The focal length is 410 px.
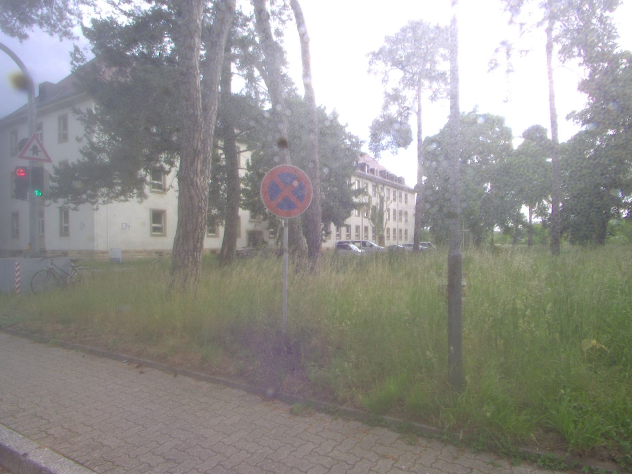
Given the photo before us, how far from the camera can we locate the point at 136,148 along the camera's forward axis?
32.6 feet

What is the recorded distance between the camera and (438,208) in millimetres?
45267

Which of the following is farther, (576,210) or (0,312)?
(576,210)

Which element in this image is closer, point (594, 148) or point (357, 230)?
point (594, 148)

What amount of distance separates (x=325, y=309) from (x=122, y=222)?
30475mm

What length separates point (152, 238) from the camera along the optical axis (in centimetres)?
3406

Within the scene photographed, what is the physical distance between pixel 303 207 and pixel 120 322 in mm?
3734

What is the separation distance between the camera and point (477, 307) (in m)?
4.23

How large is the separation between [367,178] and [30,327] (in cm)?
6217

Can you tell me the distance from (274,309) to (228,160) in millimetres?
11917

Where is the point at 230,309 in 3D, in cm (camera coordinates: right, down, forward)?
(-115, 95, 554)

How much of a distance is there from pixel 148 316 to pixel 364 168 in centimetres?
6411

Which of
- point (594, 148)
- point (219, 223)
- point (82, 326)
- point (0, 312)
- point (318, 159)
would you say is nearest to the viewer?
point (82, 326)

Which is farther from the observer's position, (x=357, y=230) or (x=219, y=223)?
(x=357, y=230)

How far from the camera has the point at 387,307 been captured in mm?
4596

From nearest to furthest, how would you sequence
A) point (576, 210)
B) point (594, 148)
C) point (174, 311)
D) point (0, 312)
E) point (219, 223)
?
1. point (174, 311)
2. point (0, 312)
3. point (219, 223)
4. point (576, 210)
5. point (594, 148)

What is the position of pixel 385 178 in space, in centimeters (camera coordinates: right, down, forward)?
(1283, -1033, 7476)

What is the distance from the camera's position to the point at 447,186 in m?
47.1

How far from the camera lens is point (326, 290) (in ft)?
18.0

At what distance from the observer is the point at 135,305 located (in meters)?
6.56

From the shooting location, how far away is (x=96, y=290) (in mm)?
6739

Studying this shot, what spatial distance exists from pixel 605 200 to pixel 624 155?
14.9ft

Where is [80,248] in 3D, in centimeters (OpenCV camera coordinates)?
(-1775, 88, 3139)
